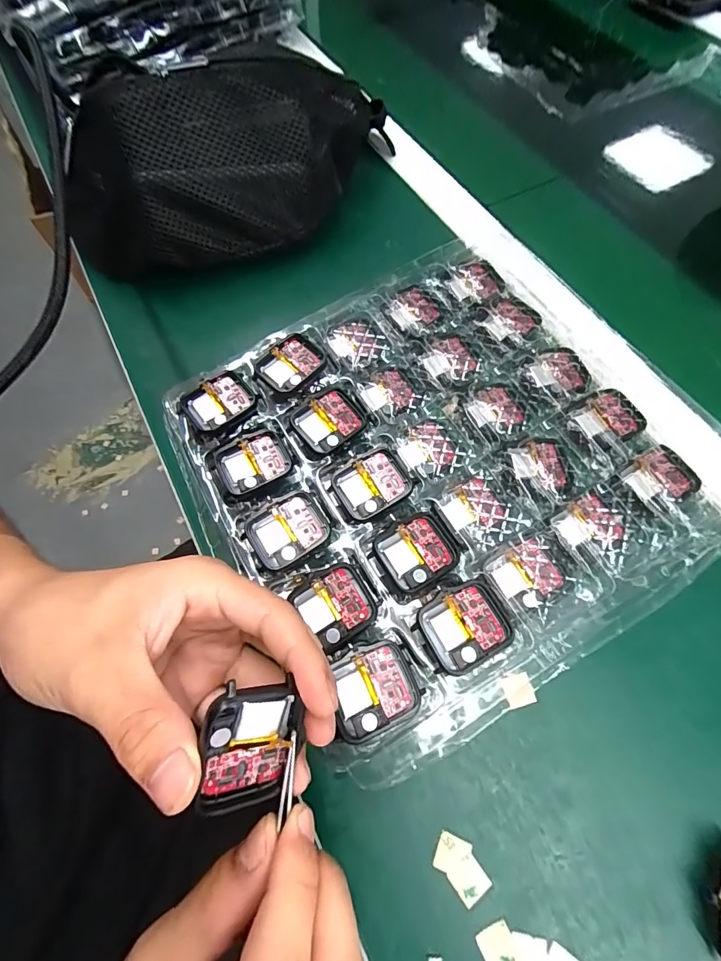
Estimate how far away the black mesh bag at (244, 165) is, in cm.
32.1
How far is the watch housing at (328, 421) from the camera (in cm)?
26.3
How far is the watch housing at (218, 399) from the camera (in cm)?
27.1
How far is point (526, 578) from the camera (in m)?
0.228
